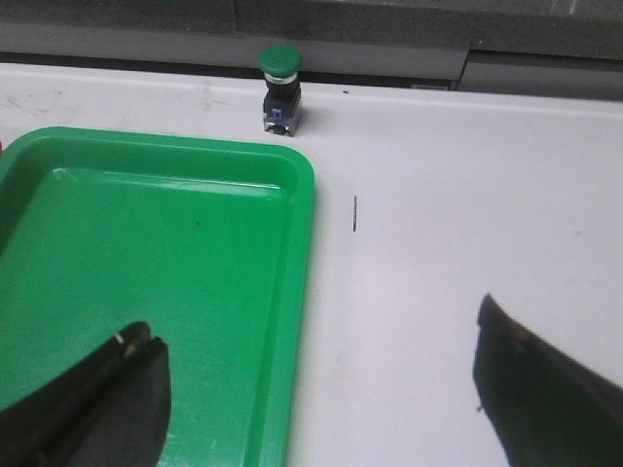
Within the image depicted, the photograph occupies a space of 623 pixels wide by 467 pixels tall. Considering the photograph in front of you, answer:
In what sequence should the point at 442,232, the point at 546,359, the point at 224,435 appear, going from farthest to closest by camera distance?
the point at 442,232, the point at 224,435, the point at 546,359

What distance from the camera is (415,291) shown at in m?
0.366

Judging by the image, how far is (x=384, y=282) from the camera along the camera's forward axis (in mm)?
370

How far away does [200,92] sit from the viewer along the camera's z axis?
491mm

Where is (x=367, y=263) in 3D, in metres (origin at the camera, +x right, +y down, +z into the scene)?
(0.047, 0.032, 0.380)

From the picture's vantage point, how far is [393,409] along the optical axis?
31.5cm

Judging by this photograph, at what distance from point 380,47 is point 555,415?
1.455 ft

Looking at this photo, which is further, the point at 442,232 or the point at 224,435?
the point at 442,232

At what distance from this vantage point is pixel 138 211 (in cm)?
40.1

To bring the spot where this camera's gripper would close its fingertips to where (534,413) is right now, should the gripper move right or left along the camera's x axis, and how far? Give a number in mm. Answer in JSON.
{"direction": "right", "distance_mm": 38}

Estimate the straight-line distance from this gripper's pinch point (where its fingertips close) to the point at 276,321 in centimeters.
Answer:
21.0

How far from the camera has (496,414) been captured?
0.104 metres

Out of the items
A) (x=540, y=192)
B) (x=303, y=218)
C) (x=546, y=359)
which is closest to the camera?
(x=546, y=359)

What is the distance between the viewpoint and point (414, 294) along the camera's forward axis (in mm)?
365

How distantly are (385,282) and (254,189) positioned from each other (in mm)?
139

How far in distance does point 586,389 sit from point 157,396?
8.6 cm

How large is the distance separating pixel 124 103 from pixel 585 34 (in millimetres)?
434

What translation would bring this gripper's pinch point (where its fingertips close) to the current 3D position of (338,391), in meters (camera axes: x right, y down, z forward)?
(0.017, 0.081, 0.204)

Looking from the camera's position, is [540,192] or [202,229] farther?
[540,192]

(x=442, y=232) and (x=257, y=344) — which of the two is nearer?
(x=257, y=344)

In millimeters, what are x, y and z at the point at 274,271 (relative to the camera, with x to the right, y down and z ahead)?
(-26, 39, 371)

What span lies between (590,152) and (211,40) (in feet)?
1.247

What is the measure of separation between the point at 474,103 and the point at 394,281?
0.229 m

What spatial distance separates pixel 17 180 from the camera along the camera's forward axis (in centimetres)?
39.6

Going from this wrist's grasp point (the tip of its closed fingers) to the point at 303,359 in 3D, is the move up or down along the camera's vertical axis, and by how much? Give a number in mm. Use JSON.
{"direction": "down", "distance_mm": 63}

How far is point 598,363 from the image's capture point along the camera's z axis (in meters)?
0.337

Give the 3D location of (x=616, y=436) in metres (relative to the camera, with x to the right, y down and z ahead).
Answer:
(0.042, 0.029, 0.065)
